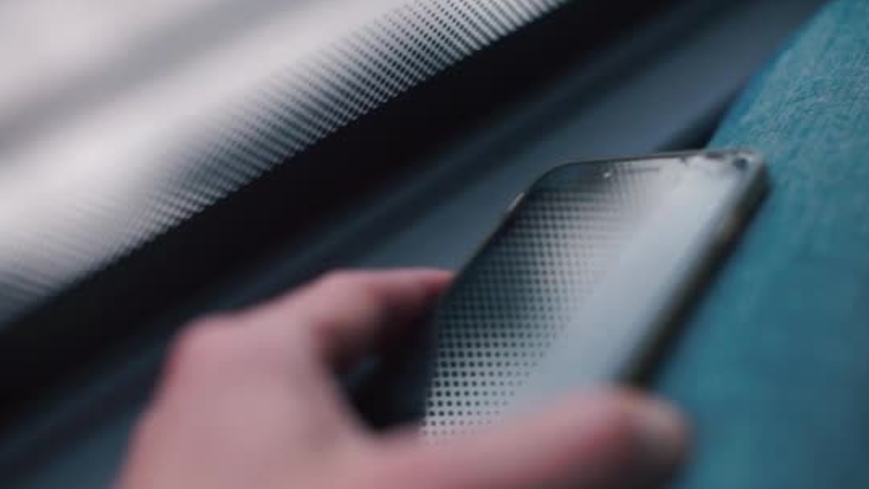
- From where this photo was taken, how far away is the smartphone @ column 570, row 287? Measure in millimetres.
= 262
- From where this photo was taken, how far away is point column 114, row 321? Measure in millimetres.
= 312
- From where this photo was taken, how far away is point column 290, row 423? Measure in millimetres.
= 194
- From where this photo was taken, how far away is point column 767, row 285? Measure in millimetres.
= 247
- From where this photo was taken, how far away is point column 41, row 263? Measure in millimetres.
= 283
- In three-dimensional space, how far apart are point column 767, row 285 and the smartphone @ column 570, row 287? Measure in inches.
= 2
